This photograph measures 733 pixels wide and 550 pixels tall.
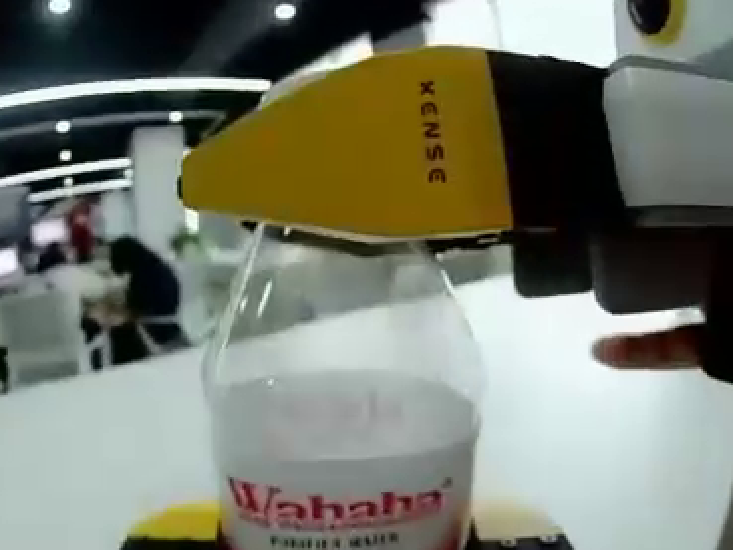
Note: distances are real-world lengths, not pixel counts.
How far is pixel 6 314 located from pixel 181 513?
91.40 inches

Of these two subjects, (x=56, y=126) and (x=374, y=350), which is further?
(x=56, y=126)

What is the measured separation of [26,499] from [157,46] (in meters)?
4.003

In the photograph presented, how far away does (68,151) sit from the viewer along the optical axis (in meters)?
4.344

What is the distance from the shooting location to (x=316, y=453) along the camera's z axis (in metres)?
0.065

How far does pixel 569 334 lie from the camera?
3.452 ft

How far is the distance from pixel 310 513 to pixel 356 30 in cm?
407.0

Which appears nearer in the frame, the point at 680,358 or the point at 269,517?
the point at 269,517

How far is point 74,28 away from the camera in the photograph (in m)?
2.384

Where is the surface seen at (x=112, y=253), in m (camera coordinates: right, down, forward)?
(-1.519, -0.170, 2.212)

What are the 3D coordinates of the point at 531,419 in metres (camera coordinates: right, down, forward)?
(0.274, 0.230, 0.625)

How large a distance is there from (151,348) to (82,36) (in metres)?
2.757

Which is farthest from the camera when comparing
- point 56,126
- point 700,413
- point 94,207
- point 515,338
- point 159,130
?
point 159,130

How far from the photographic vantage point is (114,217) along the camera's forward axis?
4.740 meters

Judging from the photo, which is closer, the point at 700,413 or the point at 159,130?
the point at 700,413

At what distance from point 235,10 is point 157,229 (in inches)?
123.61

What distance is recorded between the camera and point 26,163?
4.013 meters

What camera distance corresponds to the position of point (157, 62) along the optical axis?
135.75 inches

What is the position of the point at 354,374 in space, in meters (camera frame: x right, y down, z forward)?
(-0.002, 0.017, 0.070)

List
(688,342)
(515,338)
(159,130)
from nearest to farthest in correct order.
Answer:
(688,342) → (515,338) → (159,130)

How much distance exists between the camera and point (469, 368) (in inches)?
3.06

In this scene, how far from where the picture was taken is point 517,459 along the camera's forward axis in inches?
20.40

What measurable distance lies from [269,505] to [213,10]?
3902 millimetres
